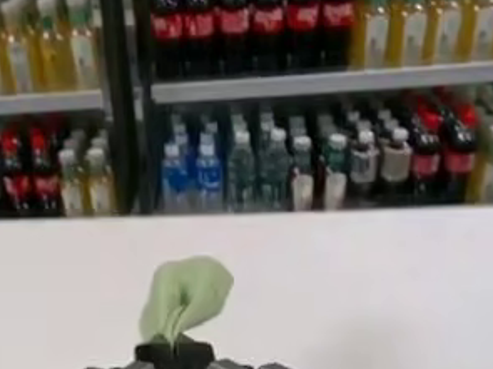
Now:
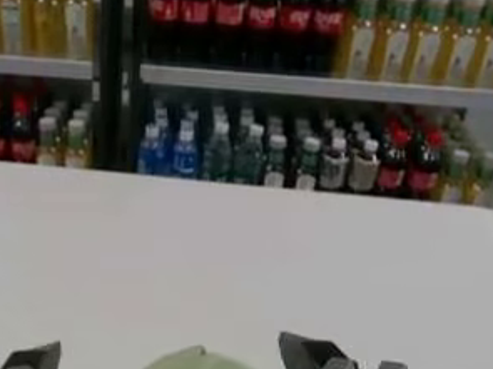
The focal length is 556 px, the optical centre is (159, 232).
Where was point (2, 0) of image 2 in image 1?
[8, 42]
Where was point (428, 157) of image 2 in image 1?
[463, 138]
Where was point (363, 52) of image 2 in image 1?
[379, 40]
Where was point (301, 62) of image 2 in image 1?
[315, 59]
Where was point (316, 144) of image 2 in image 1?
[342, 141]
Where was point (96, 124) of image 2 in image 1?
[114, 151]
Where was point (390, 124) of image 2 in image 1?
[418, 107]
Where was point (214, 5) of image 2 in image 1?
[218, 15]
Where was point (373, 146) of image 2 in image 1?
[402, 134]
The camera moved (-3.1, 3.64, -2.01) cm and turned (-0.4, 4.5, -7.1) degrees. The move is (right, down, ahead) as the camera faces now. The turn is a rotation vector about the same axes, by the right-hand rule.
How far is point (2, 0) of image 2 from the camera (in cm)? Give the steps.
Match in image 1: (8, 42)
Lens distortion: small
Corrected for the turn = (8, 42) rotated by (0.4, -4.5, 7.1) degrees = (-15, 13)
Parallax in x = -15 − 2 = -17 px
Pixels from centre = -15 − 159 = -174 px
Depth = (focal length × move right − pixels from centre × move ahead) / parallax = (556 × (-3.1) − (-174) × (-2.01)) / (-17) = (-1723.6 − 349.74) / (-17) = -2073.34 / (-17) = 122.0 cm
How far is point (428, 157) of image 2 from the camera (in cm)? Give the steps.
Match in image 1: (463, 138)
Lens distortion: small
Corrected for the turn = (463, 138) rotated by (0.4, -4.5, 7.1) degrees = (418, 172)
Parallax in y = 172 − 157 = 15 px
Pixels from centre = 172 − 232 = -60 px
Depth = (focal length × move down − pixels from centre × move ahead) / parallax = (556 × 3.64 − (-60) × (-2.01)) / 15 = (2023.84 − 120.6) / 15 = 1903.24 / 15 = 126.9 cm
